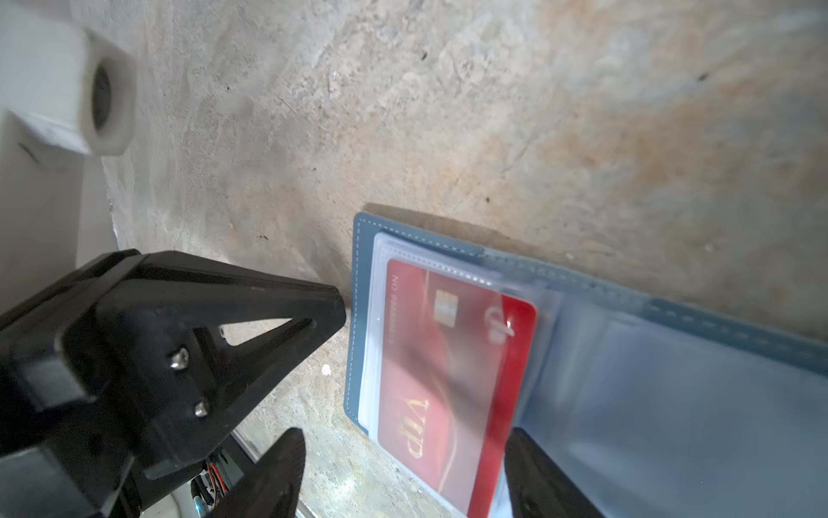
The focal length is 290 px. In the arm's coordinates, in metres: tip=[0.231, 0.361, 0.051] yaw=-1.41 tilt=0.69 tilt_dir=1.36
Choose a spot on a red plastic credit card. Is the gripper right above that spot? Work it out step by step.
Red plastic credit card: at (448, 358)
Going straight down, the gripper lands at: (431, 408)
Gap right in the picture ~ 0.006 m
Gap up in the picture ~ 0.021 m
Picture right, in the arm's axes = (cos(yaw), sin(yaw)) = (cos(-1.41), sin(-1.41)) = (0.160, -0.987)
Picture up, in the arm's axes = (-sin(yaw), cos(yaw)) = (0.987, 0.160)
Move = gap right * picture right + gap up * picture up = 0.006 * (0.160, -0.987) + 0.021 * (0.987, 0.160) = (0.022, -0.003) m
New position = tip + move = (0.231, 0.361) + (0.022, -0.003) = (0.253, 0.358) m
Length of the move = sqrt(0.022**2 + (-0.003)**2) = 0.022 m
Lined up (within 0.02 m)? 0.022 >= 0.02, so no
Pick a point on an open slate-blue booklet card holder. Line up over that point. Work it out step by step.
Open slate-blue booklet card holder: at (357, 278)
Going straight down, the gripper lands at: (431, 408)
Gap right in the picture ~ -0.041 m
Gap up in the picture ~ 0.042 m
Picture right, in the arm's axes = (cos(yaw), sin(yaw)) = (cos(-1.41), sin(-1.41)) = (0.160, -0.987)
Picture up, in the arm's axes = (-sin(yaw), cos(yaw)) = (0.987, 0.160)
Move = gap right * picture right + gap up * picture up = -0.041 * (0.160, -0.987) + 0.042 * (0.987, 0.160) = (0.035, 0.047) m
New position = tip + move = (0.231, 0.361) + (0.035, 0.047) = (0.266, 0.408) m
Length of the move = sqrt(0.035**2 + 0.047**2) = 0.059 m
Lined up before the move (within 0.02 m)? 0.059 >= 0.02, so no
